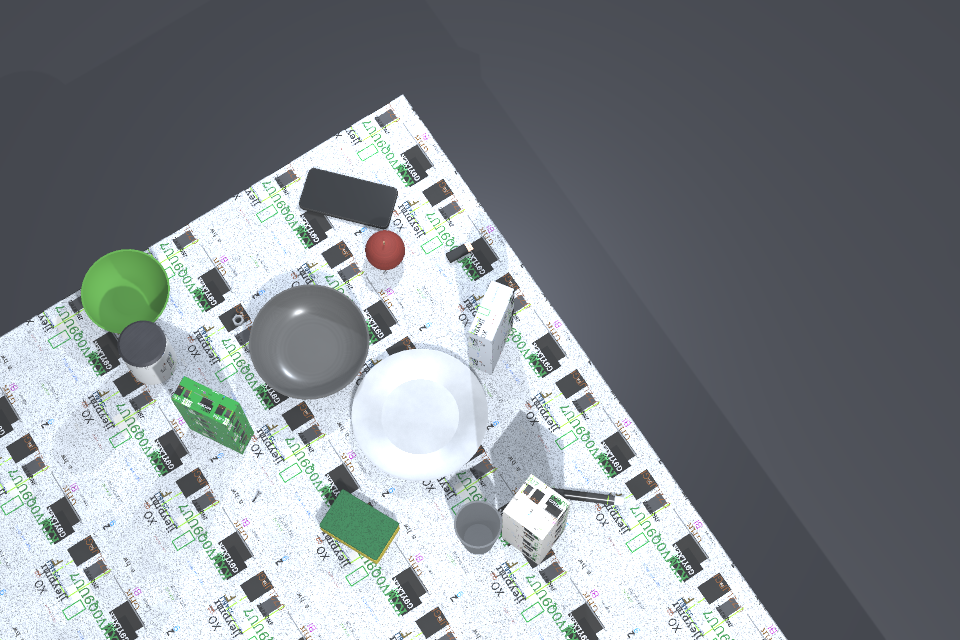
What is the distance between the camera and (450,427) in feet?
9.40

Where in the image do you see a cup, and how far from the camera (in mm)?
[478,526], 2819 mm

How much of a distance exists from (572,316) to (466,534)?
838 millimetres

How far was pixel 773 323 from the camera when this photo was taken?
3553 mm

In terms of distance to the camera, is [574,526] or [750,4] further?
[750,4]

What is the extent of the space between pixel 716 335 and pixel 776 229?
0.820ft

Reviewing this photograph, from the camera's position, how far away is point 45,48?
12.244 ft

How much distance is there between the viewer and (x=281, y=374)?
9.466 feet

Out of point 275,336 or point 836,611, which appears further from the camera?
point 836,611

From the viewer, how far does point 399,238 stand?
291.5 centimetres

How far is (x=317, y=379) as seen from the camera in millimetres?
2889

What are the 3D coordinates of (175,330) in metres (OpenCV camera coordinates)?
(-0.481, 0.017, 2.919)

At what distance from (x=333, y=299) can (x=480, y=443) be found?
0.33 metres

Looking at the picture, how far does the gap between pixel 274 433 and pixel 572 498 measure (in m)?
0.47

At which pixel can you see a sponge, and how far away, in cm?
[359, 526], 278.7 cm

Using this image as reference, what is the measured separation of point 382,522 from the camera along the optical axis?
278.9 centimetres

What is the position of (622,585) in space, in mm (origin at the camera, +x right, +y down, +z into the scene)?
(216, 402, 2796)

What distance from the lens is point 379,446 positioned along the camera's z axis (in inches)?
112.21

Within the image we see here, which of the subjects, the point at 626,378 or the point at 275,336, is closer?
the point at 275,336
